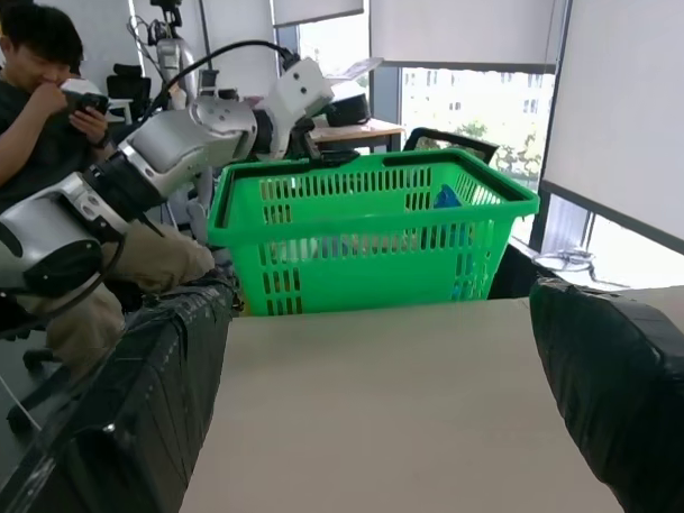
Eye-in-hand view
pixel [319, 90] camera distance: 41.7 cm
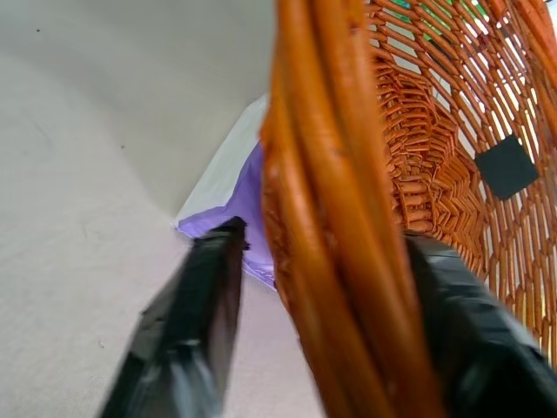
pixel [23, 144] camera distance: 15.0 cm
